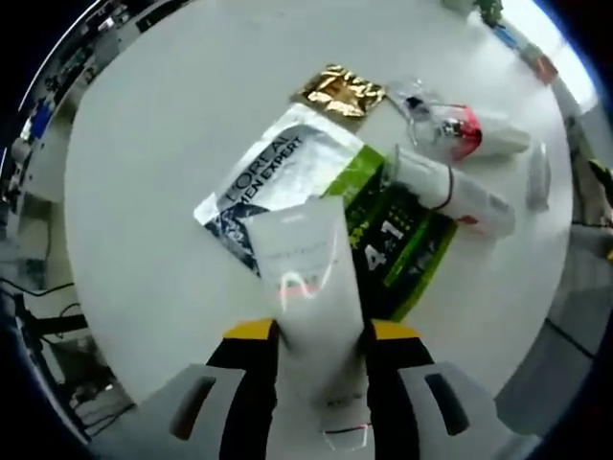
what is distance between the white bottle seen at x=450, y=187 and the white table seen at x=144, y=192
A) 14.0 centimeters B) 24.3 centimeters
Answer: B
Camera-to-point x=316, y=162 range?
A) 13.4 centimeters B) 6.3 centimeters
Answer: A
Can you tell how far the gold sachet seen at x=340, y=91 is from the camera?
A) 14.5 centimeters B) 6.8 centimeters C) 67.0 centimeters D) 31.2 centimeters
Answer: A
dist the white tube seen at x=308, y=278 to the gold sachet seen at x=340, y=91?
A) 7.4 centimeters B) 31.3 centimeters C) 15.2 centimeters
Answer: C
